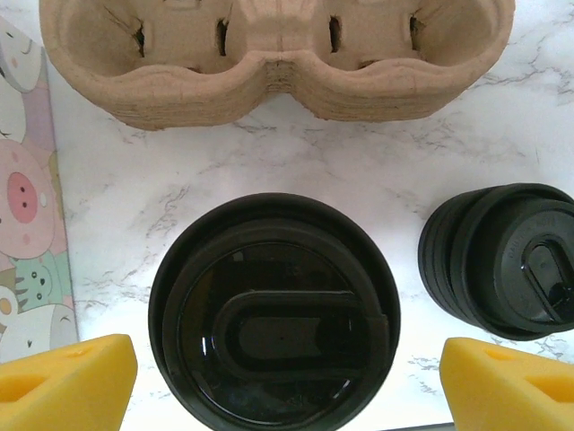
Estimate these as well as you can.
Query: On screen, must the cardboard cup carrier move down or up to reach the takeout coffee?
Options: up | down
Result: down
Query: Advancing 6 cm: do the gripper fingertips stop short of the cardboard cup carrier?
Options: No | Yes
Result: Yes
